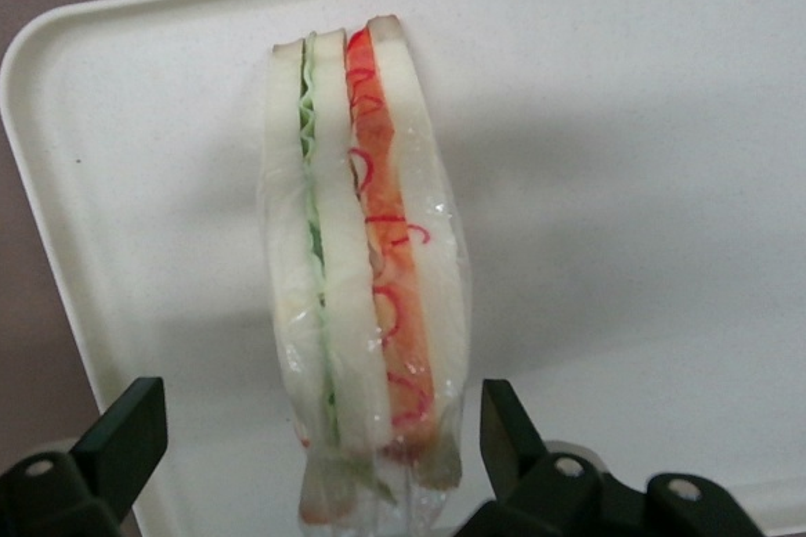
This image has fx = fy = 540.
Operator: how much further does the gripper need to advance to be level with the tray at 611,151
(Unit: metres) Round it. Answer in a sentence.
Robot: The axial distance from the jaws to the tray at 611,151 is 0.05m.
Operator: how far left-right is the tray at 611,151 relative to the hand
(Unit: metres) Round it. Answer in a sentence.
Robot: The lateral offset of the tray at 611,151 from the gripper fingertips is 0.11m to the right.
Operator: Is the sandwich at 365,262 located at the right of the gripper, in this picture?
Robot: yes
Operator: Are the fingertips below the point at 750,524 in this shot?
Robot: No.
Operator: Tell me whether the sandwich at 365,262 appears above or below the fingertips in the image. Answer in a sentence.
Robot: The sandwich at 365,262 appears above the fingertips in the image.
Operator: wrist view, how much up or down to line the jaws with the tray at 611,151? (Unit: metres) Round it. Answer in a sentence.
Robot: To bring the jaws onto the tray at 611,151 vertically in the wrist view, the gripper should travel 0.07m up.
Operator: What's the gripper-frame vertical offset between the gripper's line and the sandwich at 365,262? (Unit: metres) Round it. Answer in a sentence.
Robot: In the gripper frame, the vertical correction needed to align with the sandwich at 365,262 is 0.04m up.
